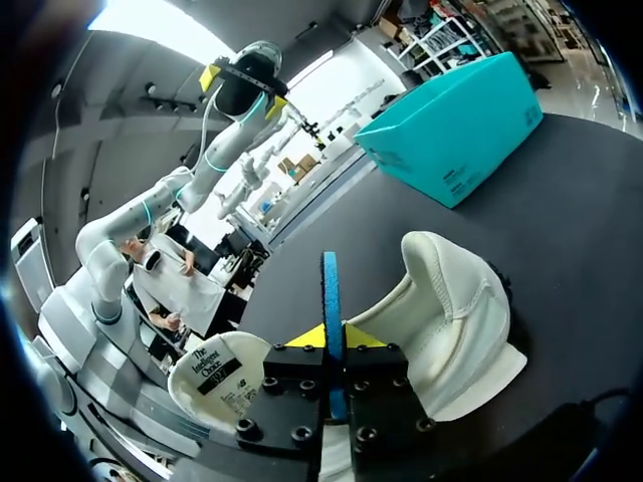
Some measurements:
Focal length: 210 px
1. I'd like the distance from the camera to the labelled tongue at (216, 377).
0.097 m
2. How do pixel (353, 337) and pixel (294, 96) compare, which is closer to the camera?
pixel (353, 337)
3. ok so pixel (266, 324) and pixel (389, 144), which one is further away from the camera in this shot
pixel (266, 324)
